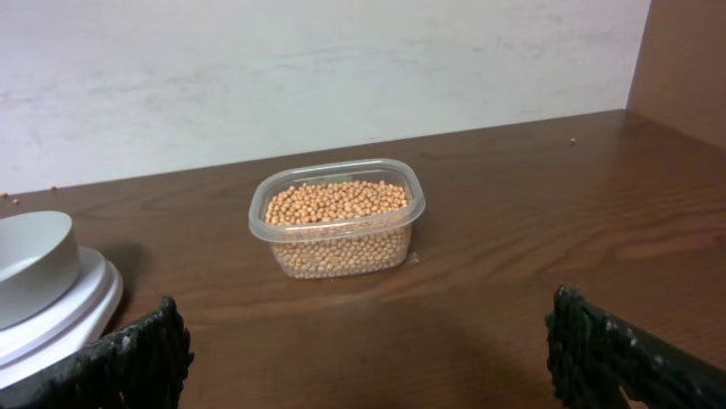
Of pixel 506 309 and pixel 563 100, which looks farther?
pixel 563 100

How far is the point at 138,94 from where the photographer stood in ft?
1.767

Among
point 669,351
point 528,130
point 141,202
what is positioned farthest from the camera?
point 528,130

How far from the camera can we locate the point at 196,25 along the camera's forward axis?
0.505 metres

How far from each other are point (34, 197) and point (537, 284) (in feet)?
2.366

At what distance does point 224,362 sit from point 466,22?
1.797 feet

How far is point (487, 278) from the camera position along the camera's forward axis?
332 mm

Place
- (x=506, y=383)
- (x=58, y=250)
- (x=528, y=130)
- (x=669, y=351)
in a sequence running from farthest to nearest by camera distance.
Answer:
(x=528, y=130) > (x=58, y=250) > (x=506, y=383) > (x=669, y=351)

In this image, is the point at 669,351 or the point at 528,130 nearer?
the point at 669,351

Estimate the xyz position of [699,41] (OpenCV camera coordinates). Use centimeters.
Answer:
(48.4, -22.9, 52.0)

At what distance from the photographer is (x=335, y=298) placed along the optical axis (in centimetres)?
33.2

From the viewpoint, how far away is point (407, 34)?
54.9cm

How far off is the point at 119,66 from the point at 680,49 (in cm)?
82.4

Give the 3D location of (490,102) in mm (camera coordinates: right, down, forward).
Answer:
(223, -169, 622)

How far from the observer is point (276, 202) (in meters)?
0.358

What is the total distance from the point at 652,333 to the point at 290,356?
10.68 inches

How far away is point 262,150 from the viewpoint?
60.8cm

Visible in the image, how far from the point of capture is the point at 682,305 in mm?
288

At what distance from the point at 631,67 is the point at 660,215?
37.0 cm

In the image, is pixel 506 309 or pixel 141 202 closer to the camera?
pixel 506 309

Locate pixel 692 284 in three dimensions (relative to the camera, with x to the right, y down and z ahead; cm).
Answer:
(27.7, 6.8, 30.3)

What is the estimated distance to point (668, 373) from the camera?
0.061 metres

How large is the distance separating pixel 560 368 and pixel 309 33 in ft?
1.757
